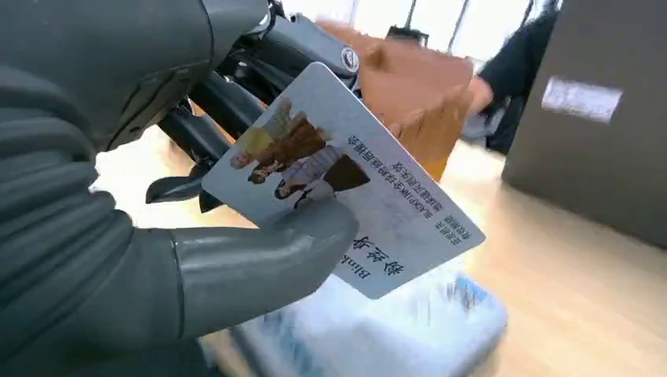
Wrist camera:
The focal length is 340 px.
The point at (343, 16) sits 68.3 centimeters from the camera.
